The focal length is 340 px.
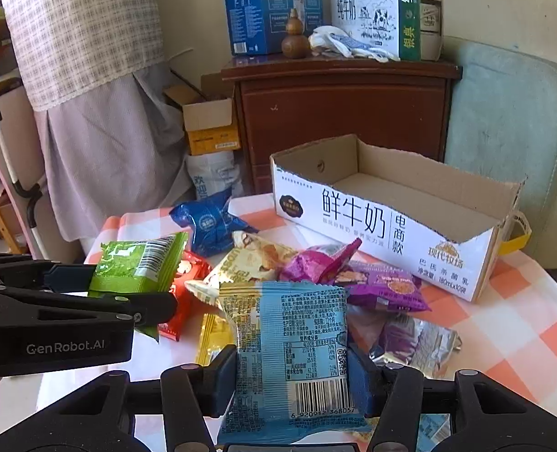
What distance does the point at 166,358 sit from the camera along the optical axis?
0.283 metres

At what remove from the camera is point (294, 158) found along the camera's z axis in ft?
1.489

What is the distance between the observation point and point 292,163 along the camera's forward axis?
451 millimetres

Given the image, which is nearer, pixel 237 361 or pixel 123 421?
pixel 123 421

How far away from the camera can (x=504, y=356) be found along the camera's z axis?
24.0cm

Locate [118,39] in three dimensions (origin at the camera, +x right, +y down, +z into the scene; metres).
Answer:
(-0.350, -0.422, 0.608)

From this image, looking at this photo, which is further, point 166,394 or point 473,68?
point 473,68

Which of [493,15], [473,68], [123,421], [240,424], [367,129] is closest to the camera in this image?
[123,421]

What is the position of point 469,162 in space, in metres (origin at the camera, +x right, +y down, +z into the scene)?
(0.387, -0.142, 0.613)

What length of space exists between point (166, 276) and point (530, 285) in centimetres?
37.1

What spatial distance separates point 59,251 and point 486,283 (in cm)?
101.3

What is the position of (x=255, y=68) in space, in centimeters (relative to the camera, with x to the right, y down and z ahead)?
(-4.6, -30.2, 60.0)

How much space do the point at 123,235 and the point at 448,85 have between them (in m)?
0.687

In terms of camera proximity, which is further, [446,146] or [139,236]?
[446,146]

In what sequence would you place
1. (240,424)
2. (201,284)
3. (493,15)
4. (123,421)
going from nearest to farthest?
(123,421)
(240,424)
(201,284)
(493,15)

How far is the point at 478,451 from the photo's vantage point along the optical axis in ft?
0.147

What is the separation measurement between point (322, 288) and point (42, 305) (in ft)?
0.390

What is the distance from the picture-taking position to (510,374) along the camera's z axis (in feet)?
0.736

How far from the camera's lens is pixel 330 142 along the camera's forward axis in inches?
19.80

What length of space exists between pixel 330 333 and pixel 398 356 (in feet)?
0.364

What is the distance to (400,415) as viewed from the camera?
6.3cm

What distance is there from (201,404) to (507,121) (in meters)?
0.601

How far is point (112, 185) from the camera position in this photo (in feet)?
2.436
